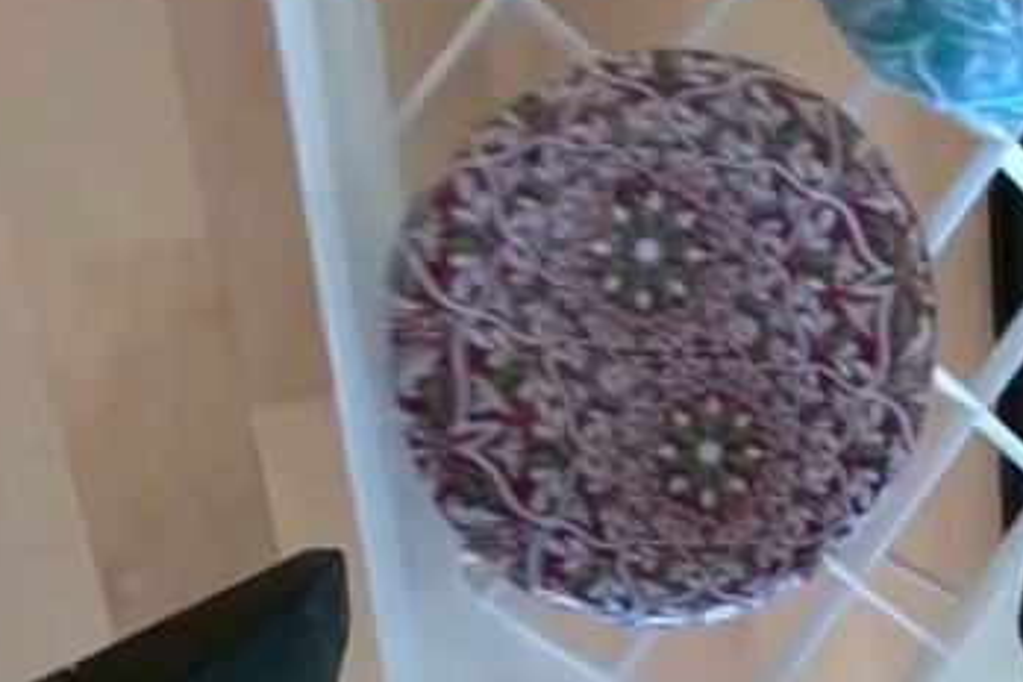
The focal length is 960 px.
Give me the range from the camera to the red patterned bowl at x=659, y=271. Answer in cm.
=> 9.8 cm
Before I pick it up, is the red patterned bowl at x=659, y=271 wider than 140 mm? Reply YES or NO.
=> NO
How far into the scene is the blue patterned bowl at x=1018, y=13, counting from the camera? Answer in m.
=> 0.106 m
